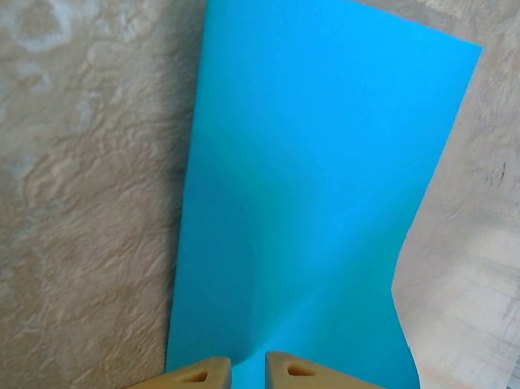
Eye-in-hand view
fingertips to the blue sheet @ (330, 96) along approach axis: 2.1 centimetres
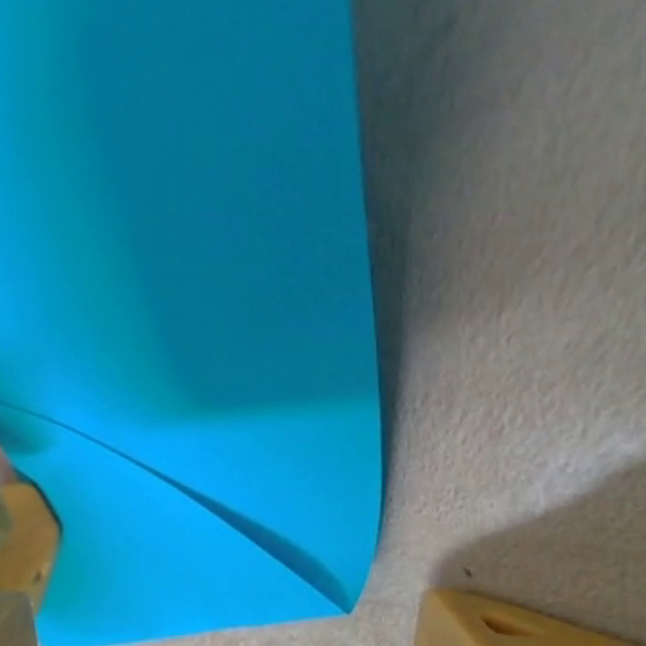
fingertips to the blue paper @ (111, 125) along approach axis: 2.3 centimetres
